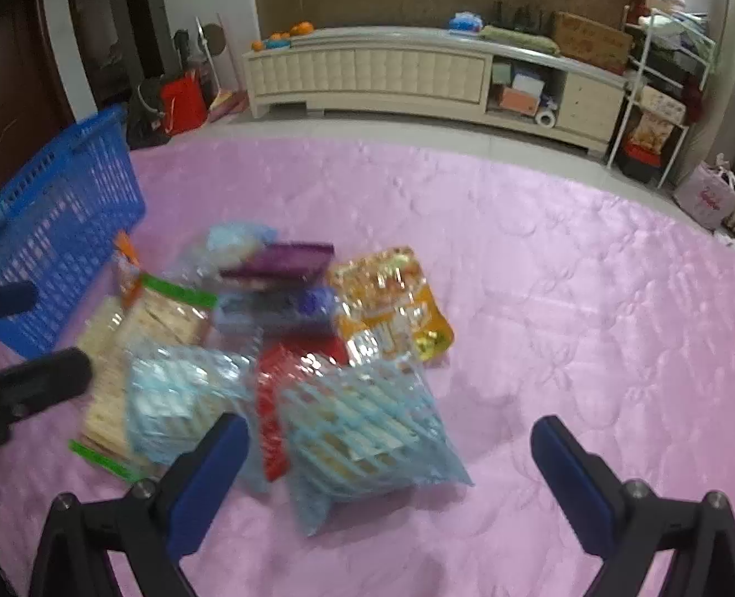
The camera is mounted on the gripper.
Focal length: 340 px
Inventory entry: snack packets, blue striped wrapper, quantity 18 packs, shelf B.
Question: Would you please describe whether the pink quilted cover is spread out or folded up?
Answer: The pink quilted cover is spread out flat.

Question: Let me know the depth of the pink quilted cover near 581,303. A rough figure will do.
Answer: 22 cm

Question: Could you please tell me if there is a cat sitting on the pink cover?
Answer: No, there isn't.

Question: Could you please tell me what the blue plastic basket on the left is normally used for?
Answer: It is normally used for holding or carrying items.

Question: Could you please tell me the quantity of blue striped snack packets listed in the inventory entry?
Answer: 18 packs

